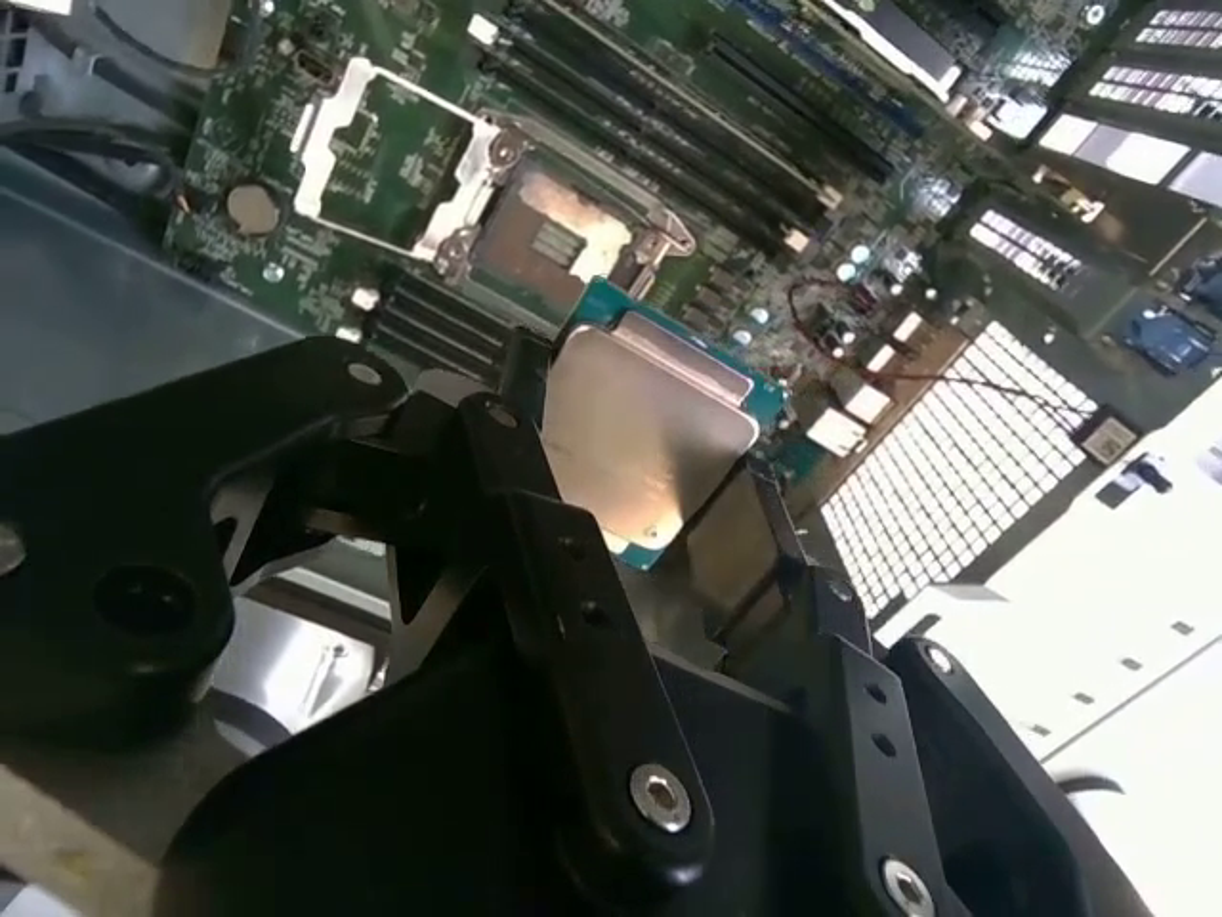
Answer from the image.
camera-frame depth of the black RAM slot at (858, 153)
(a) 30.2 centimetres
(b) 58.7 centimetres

a

